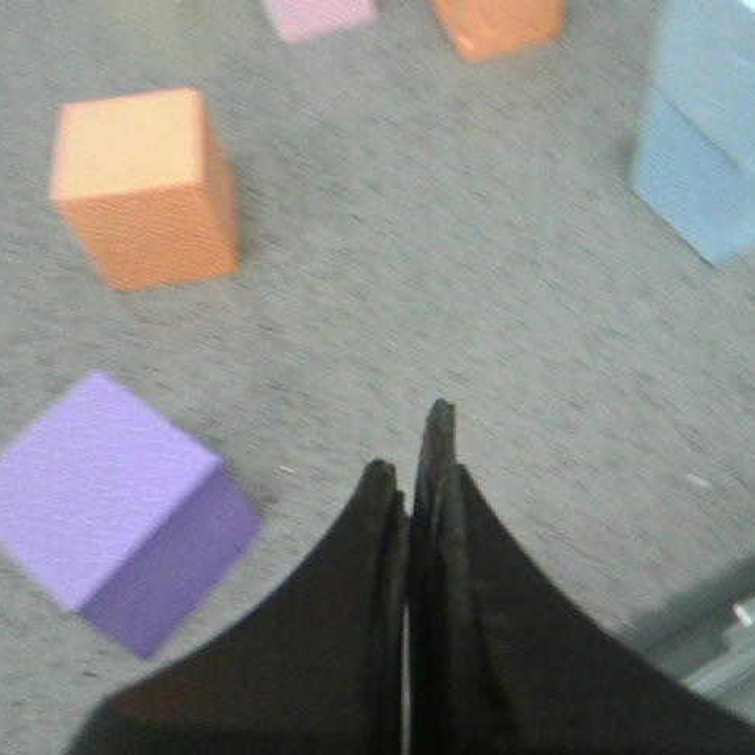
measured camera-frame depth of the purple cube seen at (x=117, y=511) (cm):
23.7
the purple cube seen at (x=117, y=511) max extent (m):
0.082
